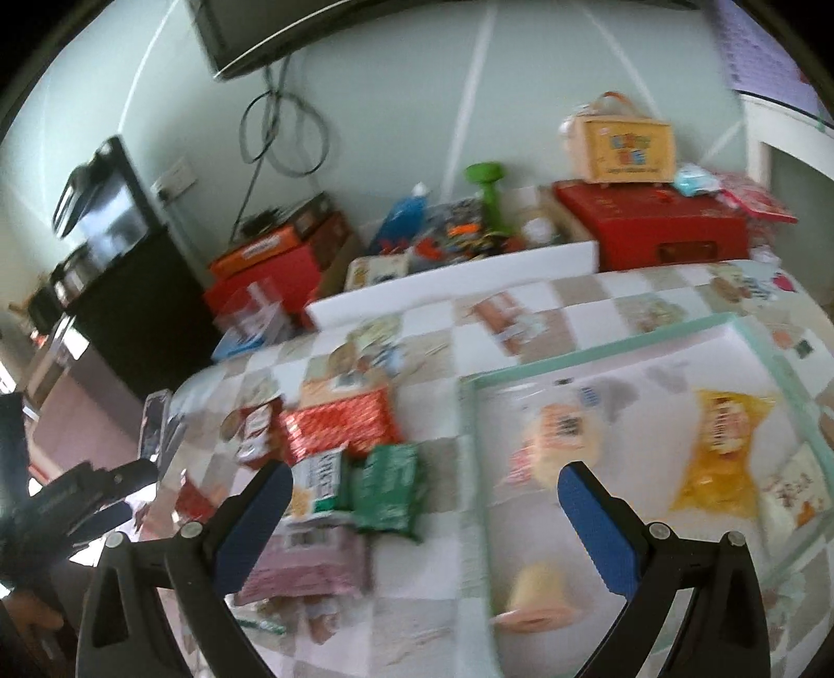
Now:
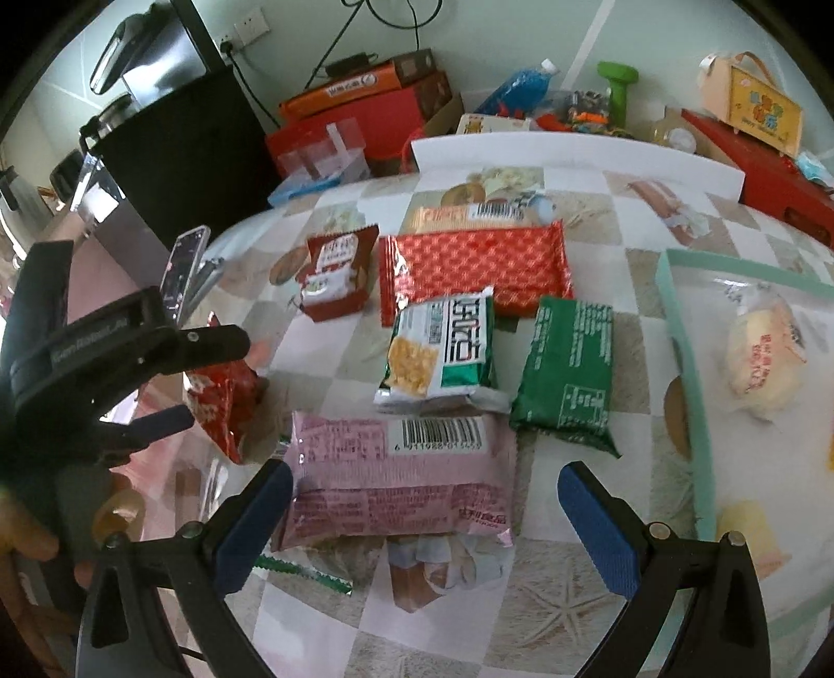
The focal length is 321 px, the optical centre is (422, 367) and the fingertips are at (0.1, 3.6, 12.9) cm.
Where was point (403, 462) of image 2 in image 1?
[291, 555]
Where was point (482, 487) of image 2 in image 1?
[331, 566]
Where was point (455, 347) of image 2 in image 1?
[321, 488]
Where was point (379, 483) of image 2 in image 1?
[279, 566]
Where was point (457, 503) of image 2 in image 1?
[321, 575]
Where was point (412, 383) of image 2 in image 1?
[299, 512]
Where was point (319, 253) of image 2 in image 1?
[247, 421]
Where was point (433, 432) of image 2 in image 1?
[306, 538]
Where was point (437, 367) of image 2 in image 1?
[310, 502]
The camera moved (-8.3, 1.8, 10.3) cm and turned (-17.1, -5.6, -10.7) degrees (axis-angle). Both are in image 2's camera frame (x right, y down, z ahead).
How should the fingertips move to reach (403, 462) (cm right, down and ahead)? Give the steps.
Match in image 1: (291, 555)
Lens distortion: too large to triangulate
Depth: about 11.6 cm
Right of the camera = (x - centre x) * depth / focal length = (403 - 422) * 11.6 / 321 = -0.7 cm
Down from the camera = (y - centre y) * depth / focal length = (462 - 367) * 11.6 / 321 = 3.4 cm
From the fingertips = (right, down, depth) - fingertips = (-0.7, 3.4, 11.6) - (0.1, 3.6, 12.9) = (-0.8, -0.2, -1.3) cm
Between the fingers? yes
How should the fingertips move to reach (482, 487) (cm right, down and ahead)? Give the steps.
Match in image 1: (331, 566)
Lens distortion: too large to triangulate
Depth: about 11.5 cm
Right of the camera: about 2.3 cm
Down from the camera: about 4.5 cm
From the fingertips = (right, down, depth) - fingertips = (2.3, 4.5, 11.5) - (0.1, 3.6, 12.9) = (2.2, 0.9, -1.4) cm
Between the fingers? maybe
